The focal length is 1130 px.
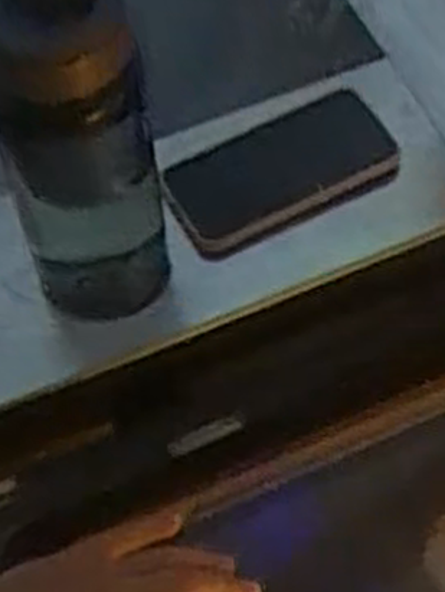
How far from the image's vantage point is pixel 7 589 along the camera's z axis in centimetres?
65.0

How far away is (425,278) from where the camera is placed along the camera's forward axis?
76.6cm

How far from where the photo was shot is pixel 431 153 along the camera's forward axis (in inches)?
31.32

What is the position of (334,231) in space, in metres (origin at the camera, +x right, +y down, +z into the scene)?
(0.076, -0.043, 0.769)

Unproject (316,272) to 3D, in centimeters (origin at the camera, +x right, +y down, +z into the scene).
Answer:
(6.3, -1.5, 76.5)

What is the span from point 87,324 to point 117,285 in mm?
32

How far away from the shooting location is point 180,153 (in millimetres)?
797

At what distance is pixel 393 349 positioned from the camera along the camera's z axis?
0.754 m

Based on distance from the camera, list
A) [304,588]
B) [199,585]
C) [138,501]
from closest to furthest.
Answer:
[199,585], [138,501], [304,588]

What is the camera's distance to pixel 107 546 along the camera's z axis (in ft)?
2.239

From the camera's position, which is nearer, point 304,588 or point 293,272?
point 293,272

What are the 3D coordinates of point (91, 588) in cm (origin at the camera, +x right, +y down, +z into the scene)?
(-7.6, 16.9, 65.0)

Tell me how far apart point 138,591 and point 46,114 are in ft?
0.889

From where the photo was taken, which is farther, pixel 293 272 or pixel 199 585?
pixel 293 272

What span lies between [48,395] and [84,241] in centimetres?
10.2

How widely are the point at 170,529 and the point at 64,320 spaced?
0.502ft

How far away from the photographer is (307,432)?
0.749m

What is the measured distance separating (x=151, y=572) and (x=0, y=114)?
0.892ft

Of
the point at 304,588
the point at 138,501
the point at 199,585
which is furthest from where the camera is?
the point at 304,588

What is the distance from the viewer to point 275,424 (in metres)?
0.747

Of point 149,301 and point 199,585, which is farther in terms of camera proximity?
point 149,301

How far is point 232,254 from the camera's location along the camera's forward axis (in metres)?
0.762

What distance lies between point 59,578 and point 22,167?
9.29 inches
